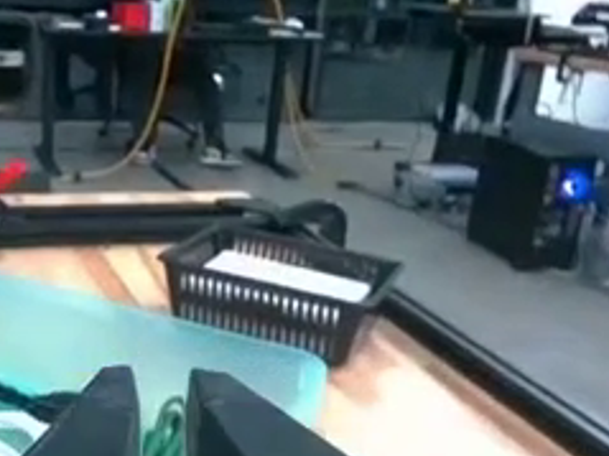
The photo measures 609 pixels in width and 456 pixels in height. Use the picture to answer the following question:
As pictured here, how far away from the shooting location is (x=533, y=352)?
284.3 cm

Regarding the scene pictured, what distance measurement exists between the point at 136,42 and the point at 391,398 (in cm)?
389.0

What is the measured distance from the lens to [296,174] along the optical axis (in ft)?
15.03

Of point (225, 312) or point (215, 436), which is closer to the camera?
point (215, 436)

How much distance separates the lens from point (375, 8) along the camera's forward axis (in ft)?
16.80

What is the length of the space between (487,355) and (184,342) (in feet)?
0.77

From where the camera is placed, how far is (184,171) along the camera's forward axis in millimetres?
4163

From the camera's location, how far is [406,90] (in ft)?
17.27

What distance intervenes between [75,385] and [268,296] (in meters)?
0.15

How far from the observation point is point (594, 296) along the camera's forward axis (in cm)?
342.7

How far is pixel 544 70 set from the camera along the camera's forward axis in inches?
155.28

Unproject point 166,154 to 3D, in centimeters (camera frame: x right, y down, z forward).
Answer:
(-74.5, -39.9, 446.3)

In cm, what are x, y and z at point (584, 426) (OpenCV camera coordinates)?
(15.3, 11.4, 51.7)

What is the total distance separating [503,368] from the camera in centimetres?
58.3

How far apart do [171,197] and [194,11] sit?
3.80 m

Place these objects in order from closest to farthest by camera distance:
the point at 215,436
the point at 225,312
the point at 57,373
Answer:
1. the point at 215,436
2. the point at 57,373
3. the point at 225,312

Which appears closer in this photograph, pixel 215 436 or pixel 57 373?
pixel 215 436

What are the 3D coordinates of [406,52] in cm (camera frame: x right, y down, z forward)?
(55.4, -102.7, 522.1)

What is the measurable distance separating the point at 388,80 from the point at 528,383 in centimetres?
478.1

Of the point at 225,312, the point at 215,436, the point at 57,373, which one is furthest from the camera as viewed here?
the point at 225,312

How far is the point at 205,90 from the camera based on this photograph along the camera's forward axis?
4.50 meters

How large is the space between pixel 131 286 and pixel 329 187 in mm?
3846
